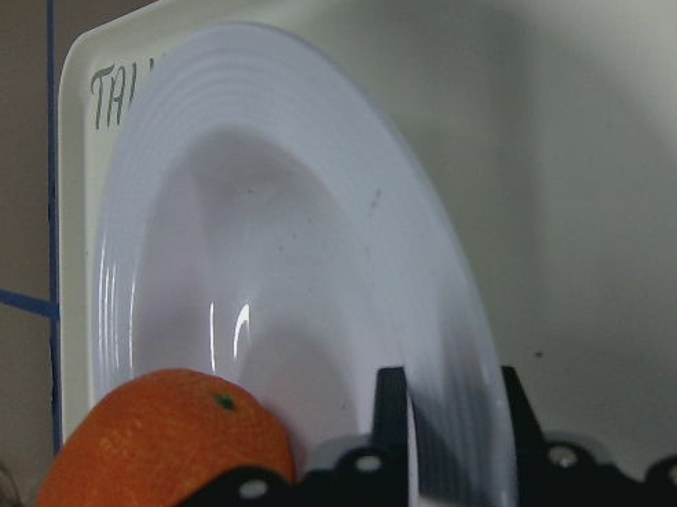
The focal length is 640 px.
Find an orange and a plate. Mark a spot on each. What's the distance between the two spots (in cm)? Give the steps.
Orange: pixel (174, 427), depth ≈ 16.8 cm
Plate: pixel (278, 249), depth ≈ 21.2 cm
Offset across the image ≈ 4.6 cm
Depth offset = 21.2 − 16.8 = 4.4 cm
Distance = √(offset across the image² + depth offset²) = √(4.6² + 4.4²) = 6.4 cm
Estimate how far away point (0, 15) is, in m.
0.450
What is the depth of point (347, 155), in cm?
14.5
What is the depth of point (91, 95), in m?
0.341
